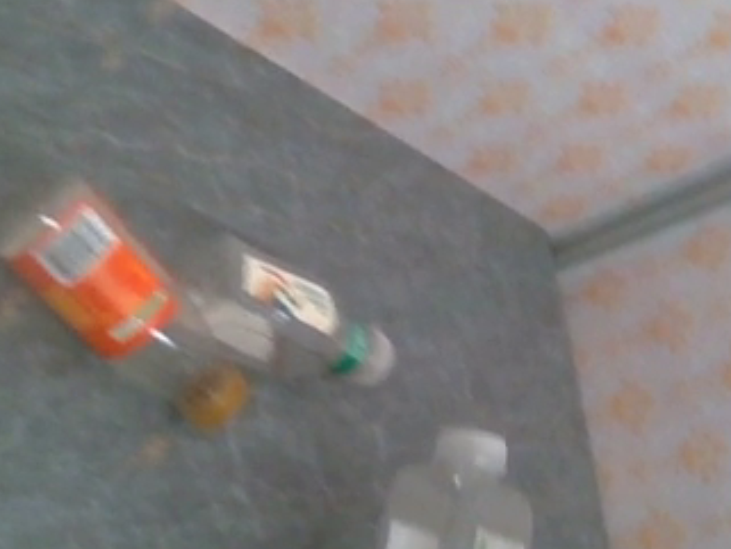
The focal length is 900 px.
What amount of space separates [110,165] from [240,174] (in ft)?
0.381

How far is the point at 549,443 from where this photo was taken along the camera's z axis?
866mm

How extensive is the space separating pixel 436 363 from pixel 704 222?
0.395 metres

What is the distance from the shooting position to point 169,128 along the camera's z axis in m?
0.609

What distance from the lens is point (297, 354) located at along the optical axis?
563 millimetres

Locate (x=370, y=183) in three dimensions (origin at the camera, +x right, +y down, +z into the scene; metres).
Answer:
(0.004, -0.078, 0.780)

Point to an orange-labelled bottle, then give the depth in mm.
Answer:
(92, 281), 445 mm

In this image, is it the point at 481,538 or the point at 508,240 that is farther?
the point at 508,240

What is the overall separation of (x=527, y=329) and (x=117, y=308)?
0.543 meters

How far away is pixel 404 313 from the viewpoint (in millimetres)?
748

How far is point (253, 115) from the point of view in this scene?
2.261 feet

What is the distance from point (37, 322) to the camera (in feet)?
1.552

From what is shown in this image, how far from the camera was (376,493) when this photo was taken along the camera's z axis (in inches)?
25.07

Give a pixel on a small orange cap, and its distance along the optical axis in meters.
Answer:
(217, 399), 0.496 meters

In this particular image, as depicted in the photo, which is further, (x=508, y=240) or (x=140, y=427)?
(x=508, y=240)

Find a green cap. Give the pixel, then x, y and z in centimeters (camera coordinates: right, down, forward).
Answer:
[354,349], at (-0.8, 5.1, 60.0)

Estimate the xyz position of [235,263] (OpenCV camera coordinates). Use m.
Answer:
(-0.076, -0.006, 0.522)

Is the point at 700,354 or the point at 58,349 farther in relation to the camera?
the point at 700,354

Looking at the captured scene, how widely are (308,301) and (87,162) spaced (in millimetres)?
158

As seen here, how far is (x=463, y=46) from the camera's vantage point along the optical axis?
75.4 cm
